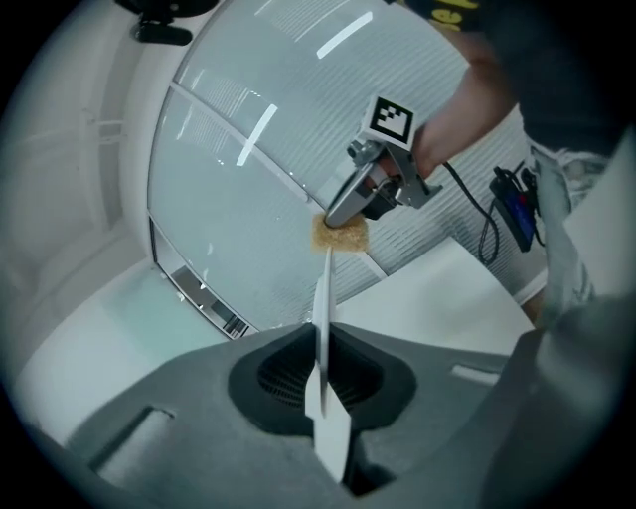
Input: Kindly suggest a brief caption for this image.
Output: Handheld gripper beside a tan block
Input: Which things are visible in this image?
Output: A tan sponge-like block, a handheld gripper with a square marker, a person's arm, a black cable, glass panels and a pale surface are visible.
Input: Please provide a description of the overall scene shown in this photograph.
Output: The photograph is a wide-angle view from a gripper in a room with glass panels. A person in a dark top and light jeans is holding another gripper device bearing a black-and-white square marker. A tan, sponge-like block is near the tip of that device, just beyond the pale jaws in the foreground.
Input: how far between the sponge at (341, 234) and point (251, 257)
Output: ~66.0 cm.
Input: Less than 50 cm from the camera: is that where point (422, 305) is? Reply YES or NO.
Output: YES.
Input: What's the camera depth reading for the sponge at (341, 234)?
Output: ~21.4 cm.
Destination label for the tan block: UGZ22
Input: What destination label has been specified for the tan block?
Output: The specified destination label is UGZ22.
